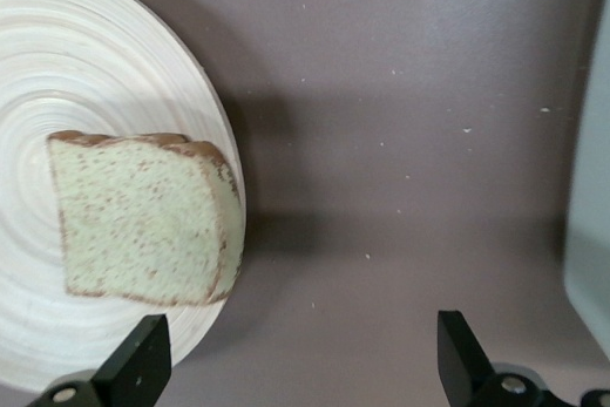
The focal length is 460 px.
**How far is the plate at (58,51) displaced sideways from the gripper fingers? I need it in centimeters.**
left: 18.0 cm

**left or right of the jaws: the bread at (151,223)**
left

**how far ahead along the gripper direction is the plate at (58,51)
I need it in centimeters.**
16.6 cm

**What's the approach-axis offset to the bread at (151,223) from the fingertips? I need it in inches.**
5.1 in

